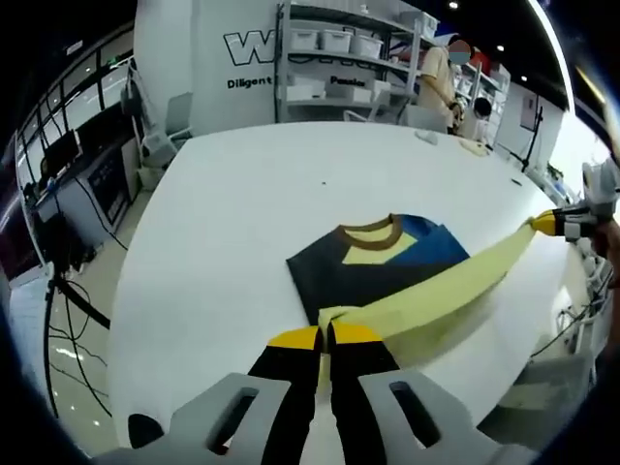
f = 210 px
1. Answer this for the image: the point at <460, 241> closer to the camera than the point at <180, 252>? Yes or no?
no
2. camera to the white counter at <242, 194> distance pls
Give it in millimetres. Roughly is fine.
453 millimetres
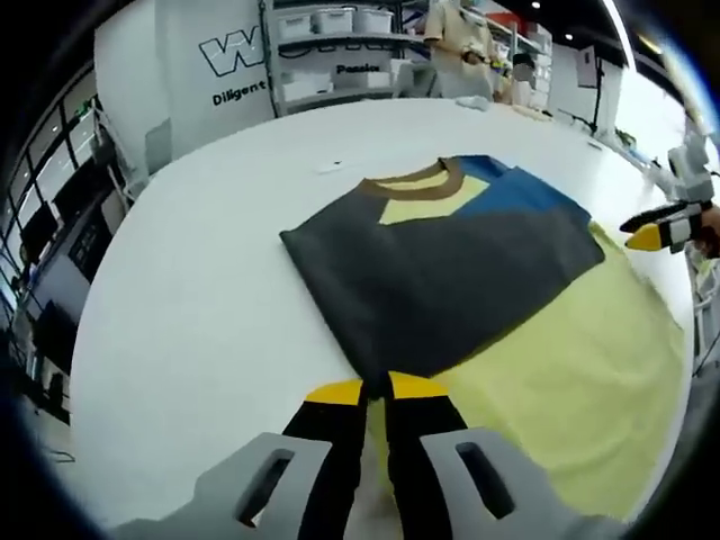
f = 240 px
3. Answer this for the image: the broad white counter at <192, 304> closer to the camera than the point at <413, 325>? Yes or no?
no
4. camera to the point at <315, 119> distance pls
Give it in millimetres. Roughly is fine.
576 millimetres
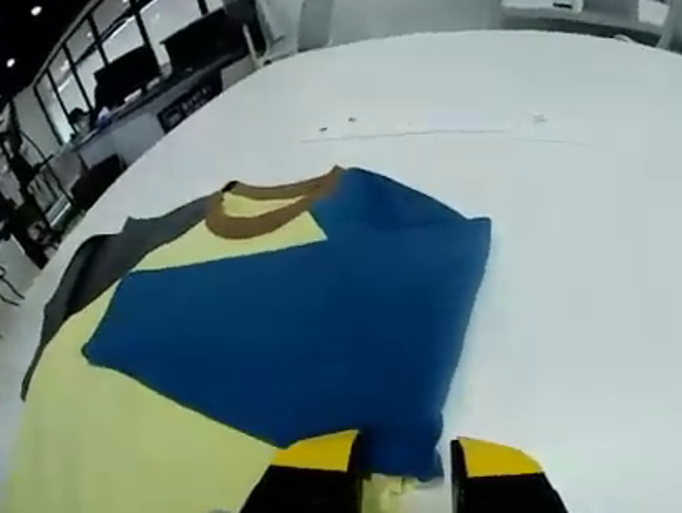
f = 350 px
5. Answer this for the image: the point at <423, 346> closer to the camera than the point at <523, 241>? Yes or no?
yes
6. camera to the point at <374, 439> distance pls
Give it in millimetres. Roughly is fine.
129 millimetres
